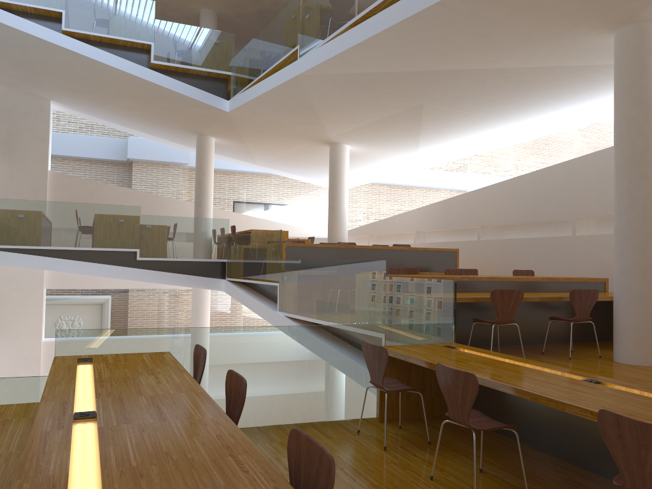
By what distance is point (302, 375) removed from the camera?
4.47 metres

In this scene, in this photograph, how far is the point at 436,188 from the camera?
39.1ft

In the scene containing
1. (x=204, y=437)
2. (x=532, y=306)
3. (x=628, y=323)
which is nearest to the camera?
(x=204, y=437)

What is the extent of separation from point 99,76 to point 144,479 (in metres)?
10.5

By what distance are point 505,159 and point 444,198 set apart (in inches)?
75.1

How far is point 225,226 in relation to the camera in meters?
10.7

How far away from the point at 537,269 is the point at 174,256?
20.6ft

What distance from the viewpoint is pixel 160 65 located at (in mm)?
10408

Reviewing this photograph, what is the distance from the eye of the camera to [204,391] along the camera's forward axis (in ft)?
9.45

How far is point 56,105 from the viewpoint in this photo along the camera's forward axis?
13.9 metres

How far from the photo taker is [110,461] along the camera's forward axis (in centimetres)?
185

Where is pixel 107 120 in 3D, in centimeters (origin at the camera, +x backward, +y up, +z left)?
(-1425, 313, 550)

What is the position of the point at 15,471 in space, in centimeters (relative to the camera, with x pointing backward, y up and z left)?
(-257, -104, 142)

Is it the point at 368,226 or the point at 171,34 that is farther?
the point at 368,226

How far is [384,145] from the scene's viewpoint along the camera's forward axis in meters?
11.6

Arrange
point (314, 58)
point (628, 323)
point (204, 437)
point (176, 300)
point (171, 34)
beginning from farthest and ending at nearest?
point (176, 300)
point (171, 34)
point (314, 58)
point (628, 323)
point (204, 437)

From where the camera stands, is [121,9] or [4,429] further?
[121,9]

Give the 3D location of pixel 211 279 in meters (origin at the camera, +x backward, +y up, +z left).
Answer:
(-10.59, -0.65, 2.14)

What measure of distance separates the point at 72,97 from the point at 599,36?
433 inches

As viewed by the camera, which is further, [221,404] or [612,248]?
[612,248]

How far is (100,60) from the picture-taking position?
9.91m

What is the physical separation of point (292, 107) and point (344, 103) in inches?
43.2

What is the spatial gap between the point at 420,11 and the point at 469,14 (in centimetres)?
48
